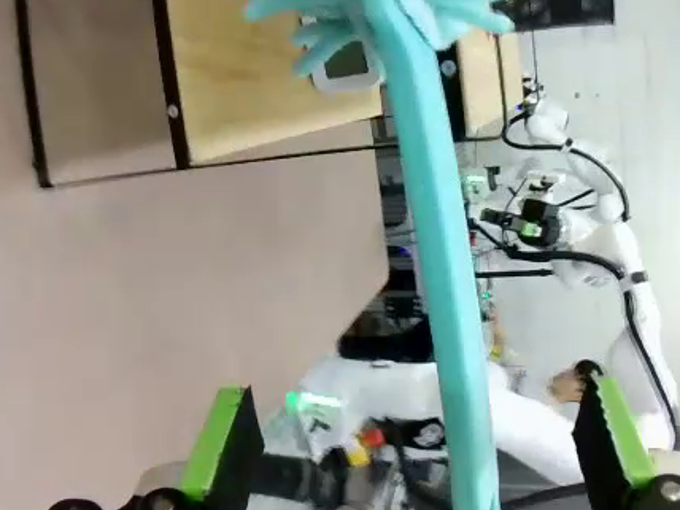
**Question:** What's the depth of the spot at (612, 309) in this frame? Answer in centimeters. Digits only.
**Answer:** 353.0

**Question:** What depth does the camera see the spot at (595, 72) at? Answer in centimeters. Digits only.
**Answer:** 318.5

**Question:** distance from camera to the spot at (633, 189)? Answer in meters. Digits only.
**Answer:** 3.329

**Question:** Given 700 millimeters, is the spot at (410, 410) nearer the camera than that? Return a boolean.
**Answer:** False

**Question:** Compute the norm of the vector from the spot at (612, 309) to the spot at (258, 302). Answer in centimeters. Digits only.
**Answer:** 339.4

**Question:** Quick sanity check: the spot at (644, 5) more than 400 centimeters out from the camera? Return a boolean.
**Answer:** False

